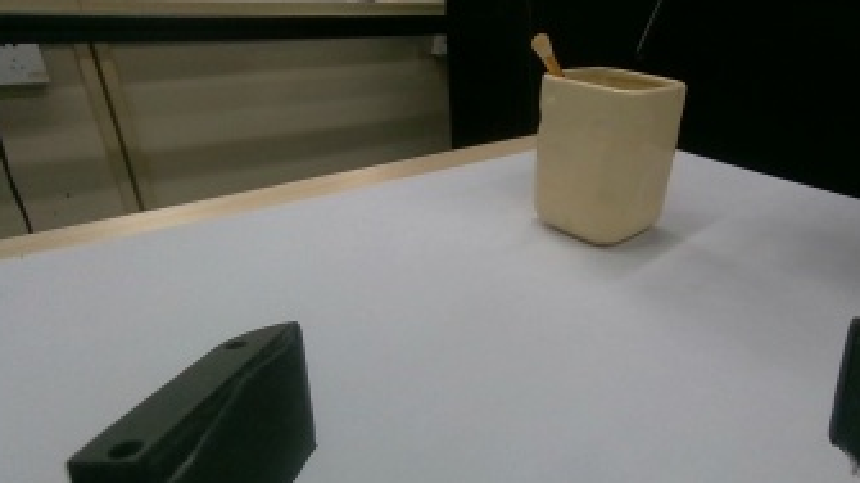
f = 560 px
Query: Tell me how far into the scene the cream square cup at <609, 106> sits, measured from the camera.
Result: approx. 35.3 cm
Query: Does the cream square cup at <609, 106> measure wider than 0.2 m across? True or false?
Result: false
